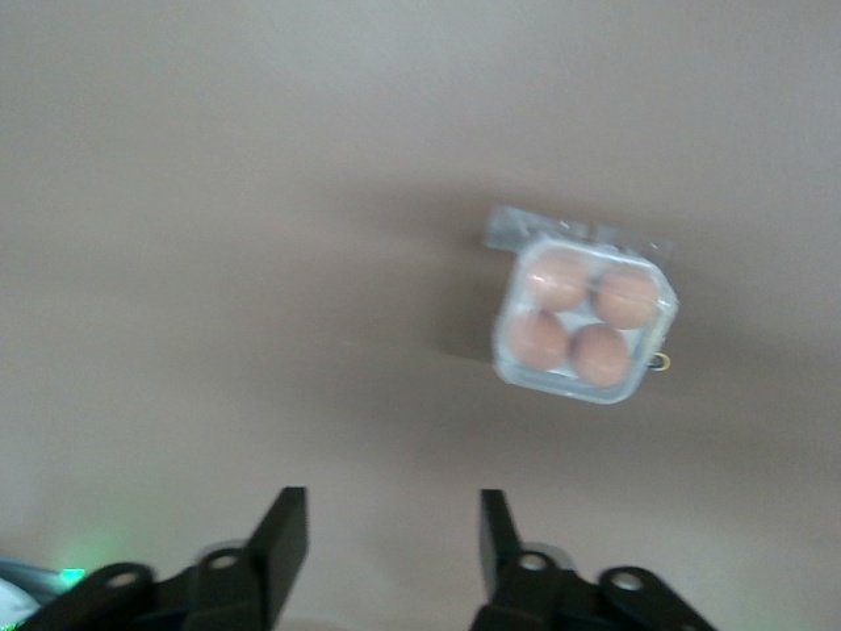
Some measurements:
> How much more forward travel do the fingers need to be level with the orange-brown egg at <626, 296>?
0.171 m
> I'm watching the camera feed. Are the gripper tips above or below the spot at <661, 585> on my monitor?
above
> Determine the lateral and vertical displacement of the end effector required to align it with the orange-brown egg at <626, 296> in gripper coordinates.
right by 0.141 m / up by 0.064 m
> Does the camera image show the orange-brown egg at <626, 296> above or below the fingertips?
above
